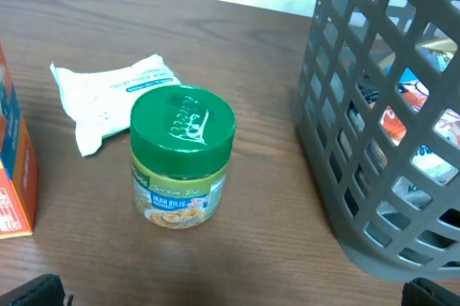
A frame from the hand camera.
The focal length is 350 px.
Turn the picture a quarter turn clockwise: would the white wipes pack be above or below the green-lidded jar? above
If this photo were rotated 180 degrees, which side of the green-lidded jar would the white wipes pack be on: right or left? right
